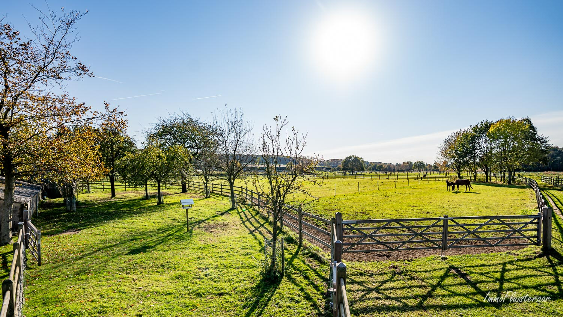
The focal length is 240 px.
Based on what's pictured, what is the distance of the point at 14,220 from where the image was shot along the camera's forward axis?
1095 centimetres

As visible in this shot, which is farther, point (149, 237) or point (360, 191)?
point (360, 191)

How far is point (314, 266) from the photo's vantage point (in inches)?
297

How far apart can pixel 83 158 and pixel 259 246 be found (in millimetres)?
8658

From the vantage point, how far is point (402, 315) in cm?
491

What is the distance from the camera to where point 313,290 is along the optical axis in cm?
613

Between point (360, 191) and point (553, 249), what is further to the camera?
point (360, 191)

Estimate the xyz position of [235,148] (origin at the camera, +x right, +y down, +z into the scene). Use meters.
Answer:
(-3.77, -0.79, 19.50)

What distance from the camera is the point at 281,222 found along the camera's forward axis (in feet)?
29.9

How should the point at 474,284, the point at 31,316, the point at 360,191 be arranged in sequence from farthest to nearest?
the point at 360,191 → the point at 474,284 → the point at 31,316

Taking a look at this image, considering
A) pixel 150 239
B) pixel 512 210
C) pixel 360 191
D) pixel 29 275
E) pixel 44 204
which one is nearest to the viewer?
pixel 29 275

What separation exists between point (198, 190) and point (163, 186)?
23.0 ft

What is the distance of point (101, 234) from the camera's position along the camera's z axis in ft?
37.2

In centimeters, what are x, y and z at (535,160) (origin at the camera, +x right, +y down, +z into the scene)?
(3815, 37, 3547)

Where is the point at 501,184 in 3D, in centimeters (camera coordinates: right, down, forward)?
(3109, 369, 3334)

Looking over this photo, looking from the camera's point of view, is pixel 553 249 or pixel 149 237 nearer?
pixel 553 249

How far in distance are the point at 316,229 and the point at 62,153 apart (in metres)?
10.2

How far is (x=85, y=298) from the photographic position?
229 inches

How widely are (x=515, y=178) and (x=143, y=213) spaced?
50.2 meters

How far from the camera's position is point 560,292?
5.55 m

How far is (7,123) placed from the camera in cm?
838

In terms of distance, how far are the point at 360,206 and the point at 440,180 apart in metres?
34.8

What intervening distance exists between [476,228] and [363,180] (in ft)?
130
